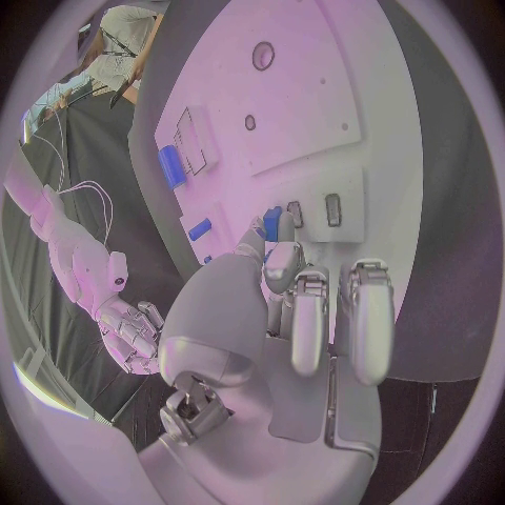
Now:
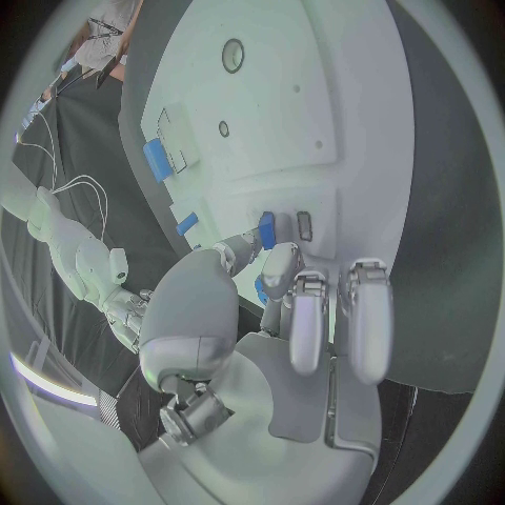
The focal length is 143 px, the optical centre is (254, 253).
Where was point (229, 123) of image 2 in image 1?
[256, 116]
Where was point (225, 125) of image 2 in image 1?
[252, 119]
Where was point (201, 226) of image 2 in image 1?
[214, 233]
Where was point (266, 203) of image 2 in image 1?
[292, 193]
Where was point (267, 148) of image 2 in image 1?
[295, 136]
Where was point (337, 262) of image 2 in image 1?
[365, 247]
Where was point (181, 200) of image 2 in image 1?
[193, 207]
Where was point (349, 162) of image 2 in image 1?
[371, 142]
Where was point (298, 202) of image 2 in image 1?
[326, 185]
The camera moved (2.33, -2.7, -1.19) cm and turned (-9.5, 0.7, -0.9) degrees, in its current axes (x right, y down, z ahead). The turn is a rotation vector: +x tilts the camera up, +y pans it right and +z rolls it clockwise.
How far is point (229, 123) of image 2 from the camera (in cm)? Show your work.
In image 1: (256, 116)
Lens distortion: too large to triangulate
Depth by eye ~ 10.0 cm
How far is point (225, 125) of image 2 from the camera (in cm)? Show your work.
In image 1: (252, 119)
Lens distortion: too large to triangulate
Depth by eye ~ 10.4 cm
